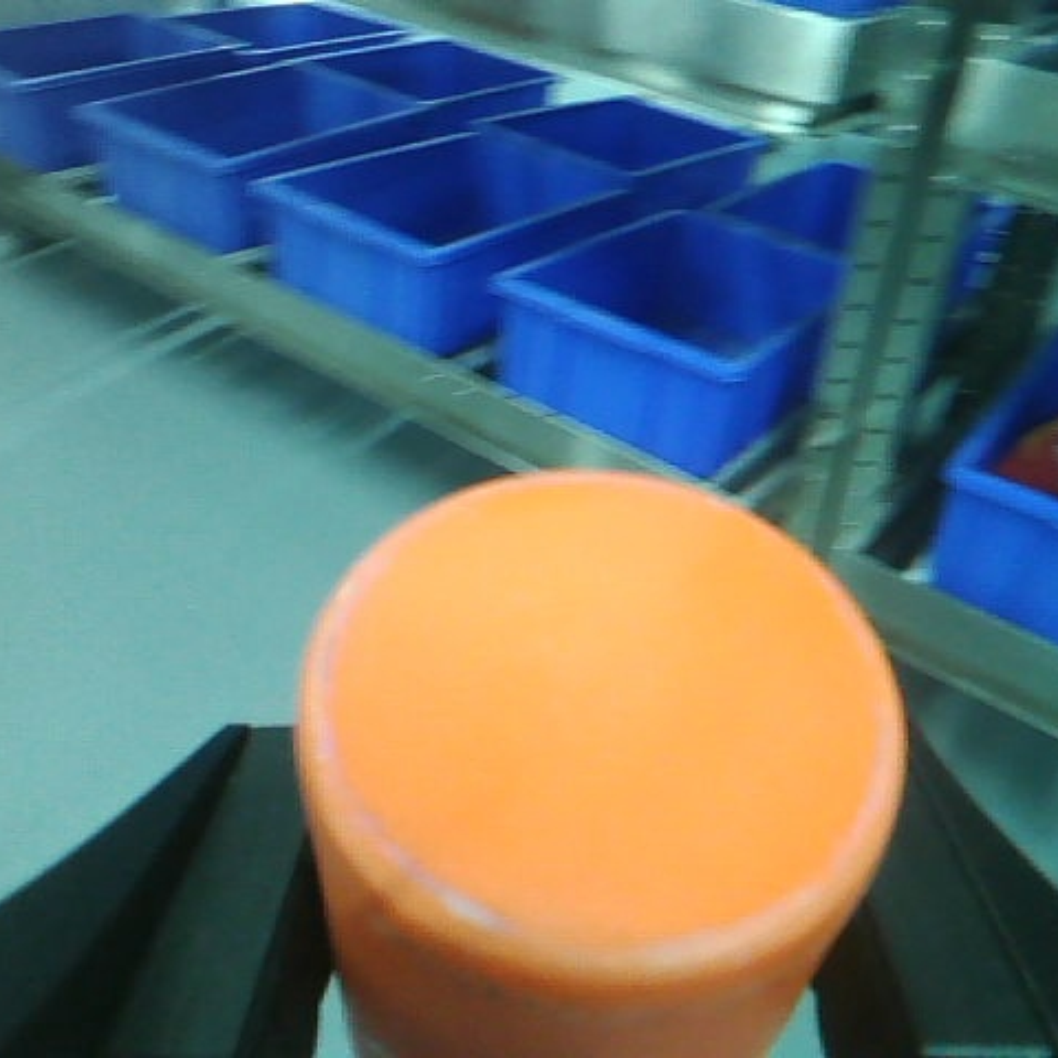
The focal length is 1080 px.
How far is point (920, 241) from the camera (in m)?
1.078
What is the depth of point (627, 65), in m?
1.040
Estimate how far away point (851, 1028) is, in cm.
9.6
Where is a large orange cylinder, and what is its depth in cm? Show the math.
Location: (598, 706)
Edge pixels: (298, 763), (904, 763)
Span in the image = 904 − 298 = 606 px
Real span ≈ 4.9 cm
Distance = focal length × real span ÷ span in the image = 1080 × 4.9 ÷ 606 = 8.7 cm
